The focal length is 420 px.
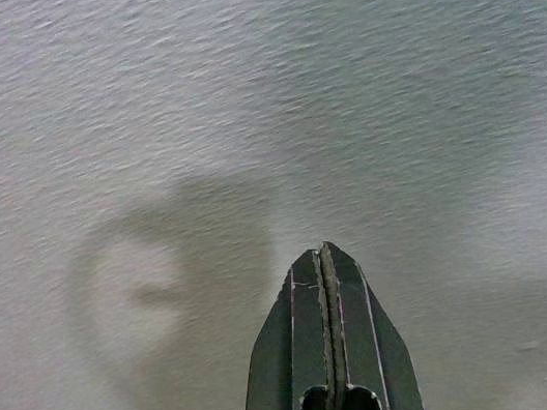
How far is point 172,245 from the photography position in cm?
17.9

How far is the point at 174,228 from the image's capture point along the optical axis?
175 millimetres

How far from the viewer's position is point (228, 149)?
159mm

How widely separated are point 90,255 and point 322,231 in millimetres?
100

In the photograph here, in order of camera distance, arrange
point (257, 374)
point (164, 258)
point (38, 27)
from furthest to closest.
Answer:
point (164, 258)
point (38, 27)
point (257, 374)

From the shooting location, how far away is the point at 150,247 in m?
0.180

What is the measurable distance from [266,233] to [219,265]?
2.7cm

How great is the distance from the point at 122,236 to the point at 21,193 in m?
0.042

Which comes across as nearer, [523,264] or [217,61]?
[217,61]

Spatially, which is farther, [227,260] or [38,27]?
[227,260]

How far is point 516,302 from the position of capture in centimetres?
20.8

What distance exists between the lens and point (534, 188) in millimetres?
175

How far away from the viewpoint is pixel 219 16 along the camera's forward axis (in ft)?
0.444

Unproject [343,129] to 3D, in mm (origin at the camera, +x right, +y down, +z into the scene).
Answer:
(26, -28, 159)

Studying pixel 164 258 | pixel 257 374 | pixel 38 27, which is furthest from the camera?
pixel 164 258

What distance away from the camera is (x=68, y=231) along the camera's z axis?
174 mm

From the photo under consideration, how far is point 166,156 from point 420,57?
98mm

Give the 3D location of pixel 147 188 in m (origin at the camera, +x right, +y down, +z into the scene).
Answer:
(-0.049, -0.006, 0.165)

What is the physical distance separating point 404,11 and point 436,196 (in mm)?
74

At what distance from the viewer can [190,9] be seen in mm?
134

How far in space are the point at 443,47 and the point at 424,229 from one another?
75 millimetres

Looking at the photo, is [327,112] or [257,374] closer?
[257,374]

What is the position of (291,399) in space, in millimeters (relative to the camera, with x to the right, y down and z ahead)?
(3, 32, 69)
